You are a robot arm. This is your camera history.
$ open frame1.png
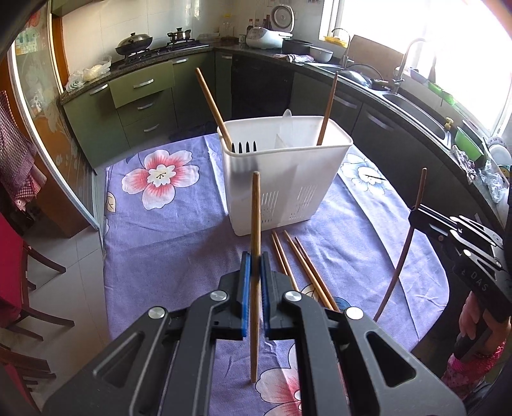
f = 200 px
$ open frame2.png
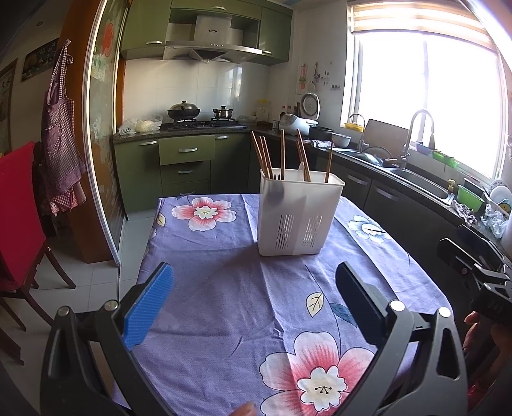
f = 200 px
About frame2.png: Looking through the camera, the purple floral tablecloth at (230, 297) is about 0.280 m away.
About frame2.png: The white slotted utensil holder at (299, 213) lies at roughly 0.329 m from the camera.
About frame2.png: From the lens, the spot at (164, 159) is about 1.425 m away.
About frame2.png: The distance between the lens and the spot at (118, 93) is 1.334 m.
